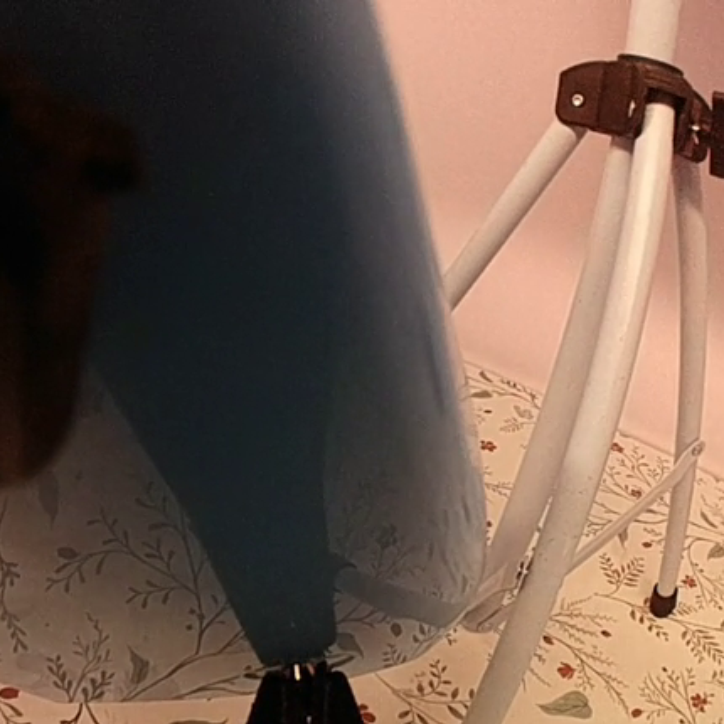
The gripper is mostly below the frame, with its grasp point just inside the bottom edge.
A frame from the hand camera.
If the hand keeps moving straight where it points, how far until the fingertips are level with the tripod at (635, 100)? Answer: ~109 mm
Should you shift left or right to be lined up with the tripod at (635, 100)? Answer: right
